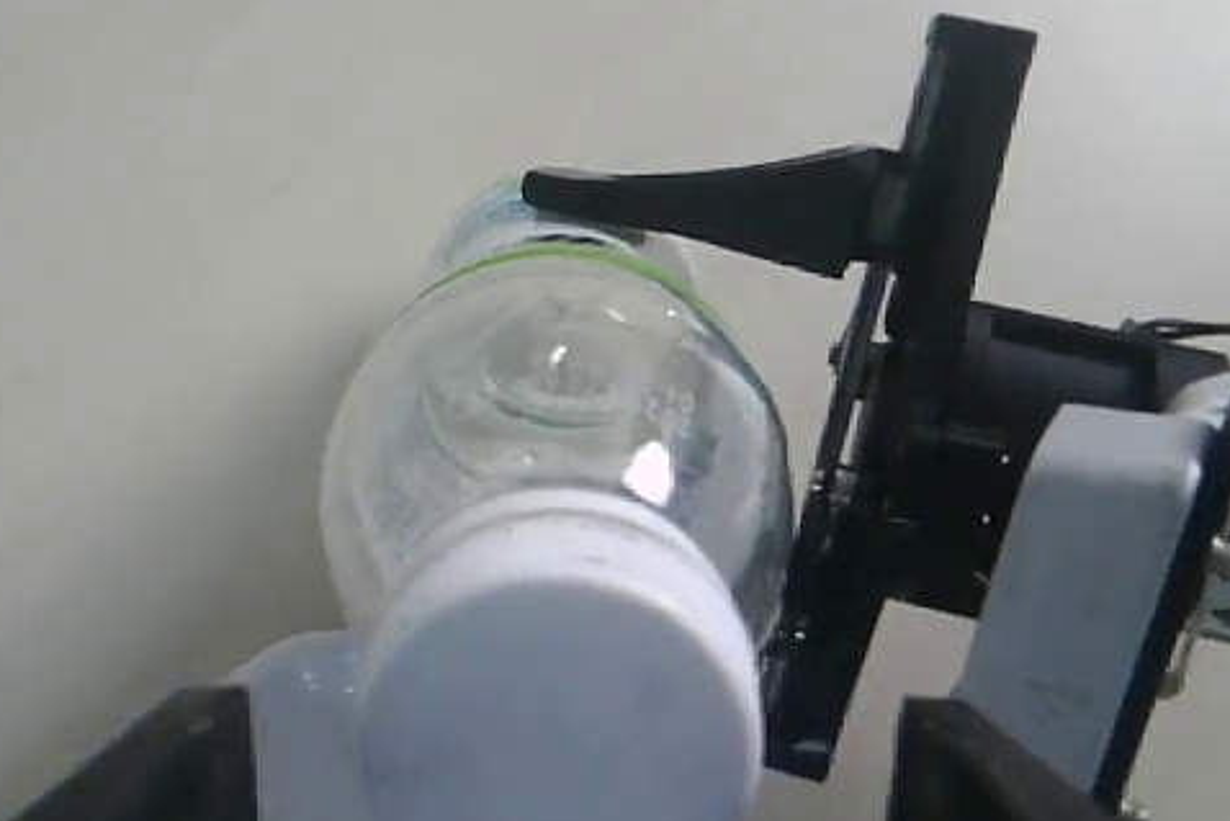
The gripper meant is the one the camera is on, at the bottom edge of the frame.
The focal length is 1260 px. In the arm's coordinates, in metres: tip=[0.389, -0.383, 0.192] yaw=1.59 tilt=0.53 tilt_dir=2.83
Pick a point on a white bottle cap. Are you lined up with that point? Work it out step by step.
White bottle cap: pixel (567, 739)
Spot straight below the gripper: (591, 787)
Error right in the picture ≈ -0.003 m
Error up in the picture ≈ 0.005 m
Picture right, in the arm's axes = (cos(yaw), sin(yaw)) = (cos(1.59), sin(1.59)) = (-0.019, 1.000)
Picture up, in the arm's axes = (-sin(yaw), cos(yaw)) = (-1.000, -0.019)
Move = error right × picture right + error up × picture up = -0.003 × (-0.019, 1.000) + 0.005 × (-1.000, -0.019) = (-0.005, -0.003) m
New position = tip + move = (0.389, -0.383) + (-0.005, -0.003) = (0.384, -0.386) m
Length of the move = √((-0.005)² + (-0.003)²) = 0.006 m
Lined up (within 0.02 m)? 0.006 < 0.02, so yes
